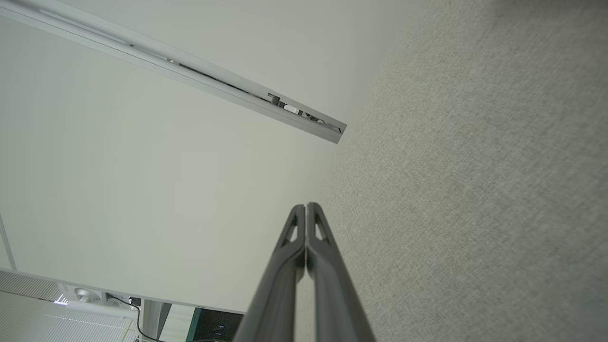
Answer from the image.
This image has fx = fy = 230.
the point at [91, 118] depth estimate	0.623 m.
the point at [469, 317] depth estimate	0.132 m.
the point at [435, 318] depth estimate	0.149 m.
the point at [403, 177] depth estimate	0.217 m.
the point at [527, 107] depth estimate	0.137 m.
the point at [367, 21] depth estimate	0.575 m.
